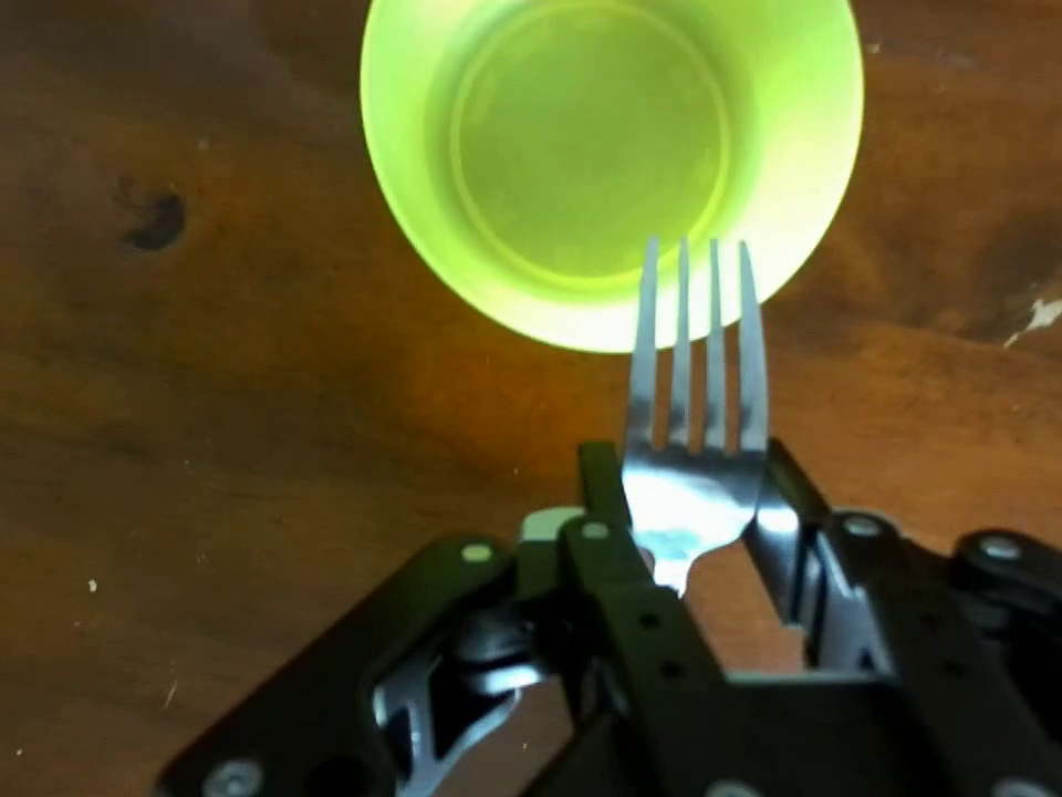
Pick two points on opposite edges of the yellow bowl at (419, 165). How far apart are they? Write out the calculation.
Physical span: about 11.3 cm
Edges: (376, 177), (850, 177)
Span in the image = 850 - 376 = 474 px
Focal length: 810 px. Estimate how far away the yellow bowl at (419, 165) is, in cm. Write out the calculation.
Distance = focal length * physical span / span in the image = 810 * 11.3 / 474 = 19.3 cm
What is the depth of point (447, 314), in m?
0.240
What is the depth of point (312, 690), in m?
0.091
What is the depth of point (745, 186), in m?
0.232
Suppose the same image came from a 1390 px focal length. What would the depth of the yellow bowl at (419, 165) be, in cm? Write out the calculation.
Distance = focal length * physical span / span in the image = 1390 * 11.3 / 474 = 33.1 cm
